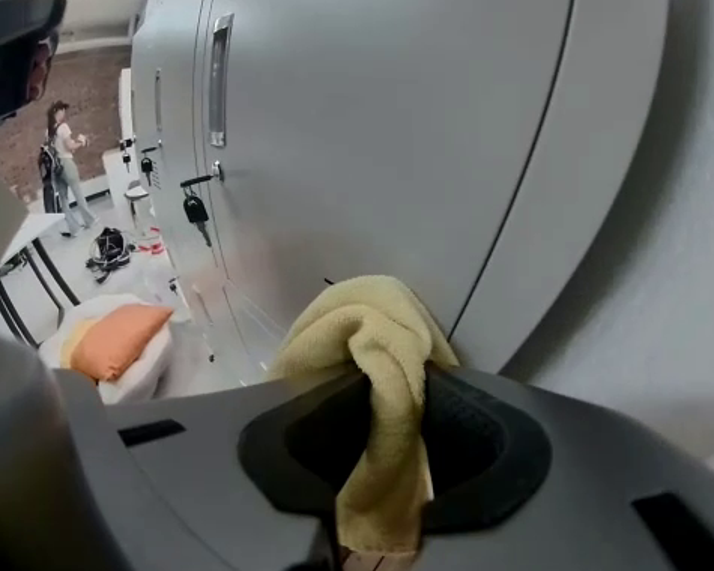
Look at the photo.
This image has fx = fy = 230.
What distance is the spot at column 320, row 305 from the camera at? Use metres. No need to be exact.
0.11 m
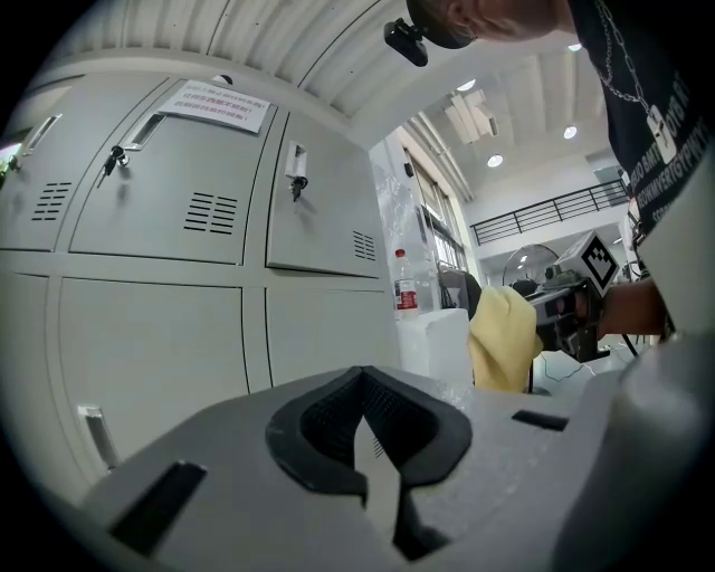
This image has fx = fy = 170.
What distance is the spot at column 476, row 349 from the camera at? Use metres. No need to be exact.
0.17 m
